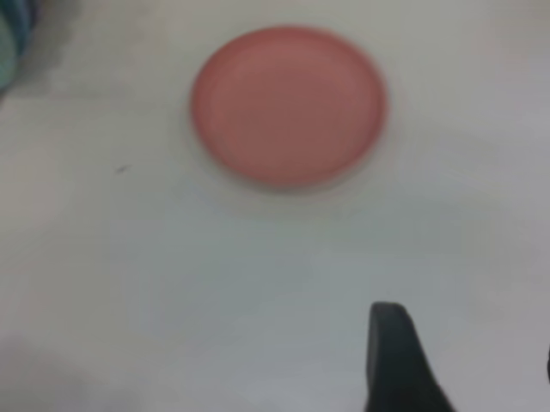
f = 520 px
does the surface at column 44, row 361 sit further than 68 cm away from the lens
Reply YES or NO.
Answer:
NO.
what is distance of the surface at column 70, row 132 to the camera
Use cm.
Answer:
About 56.2 cm.
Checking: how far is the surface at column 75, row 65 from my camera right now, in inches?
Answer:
About 23.7 in.
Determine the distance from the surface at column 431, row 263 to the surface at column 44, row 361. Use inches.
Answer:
About 13.7 in.
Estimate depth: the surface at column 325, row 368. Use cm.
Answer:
About 43.2 cm.
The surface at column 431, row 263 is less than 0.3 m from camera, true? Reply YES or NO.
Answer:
NO.
